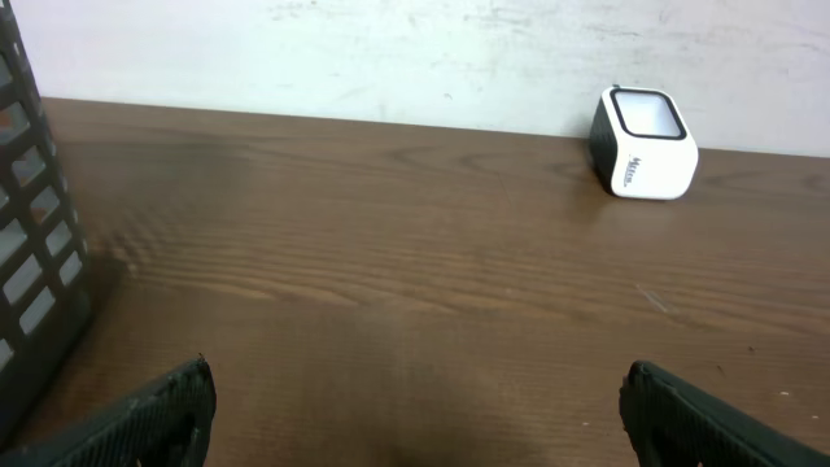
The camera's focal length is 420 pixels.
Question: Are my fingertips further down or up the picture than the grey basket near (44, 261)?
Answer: Down.

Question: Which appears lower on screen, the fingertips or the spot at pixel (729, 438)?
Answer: The spot at pixel (729, 438).

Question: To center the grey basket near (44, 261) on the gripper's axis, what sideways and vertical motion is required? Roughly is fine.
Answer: Left: 230 mm, down: 56 mm.

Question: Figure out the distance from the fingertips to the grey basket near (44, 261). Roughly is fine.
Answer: About 281 mm.

